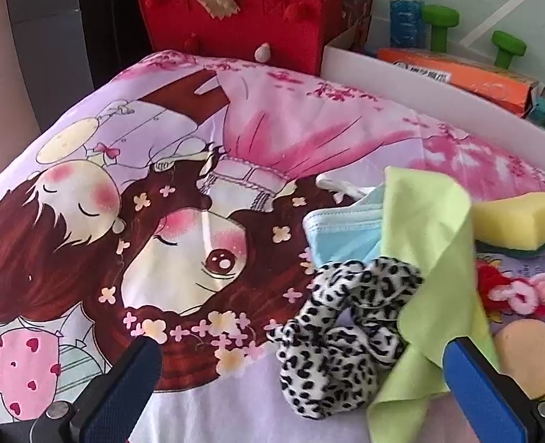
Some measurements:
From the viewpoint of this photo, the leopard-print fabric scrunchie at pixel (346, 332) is 14.8 cm away.
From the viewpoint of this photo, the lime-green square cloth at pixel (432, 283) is 14.5 cm away.
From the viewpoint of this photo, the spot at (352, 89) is 38.9 cm away.
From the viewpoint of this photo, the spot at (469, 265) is 15.2 cm away.
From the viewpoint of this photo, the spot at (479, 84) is 34.6 cm away.
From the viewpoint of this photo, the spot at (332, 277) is 14.3 cm away.
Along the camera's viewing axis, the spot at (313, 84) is 38.6 cm out.
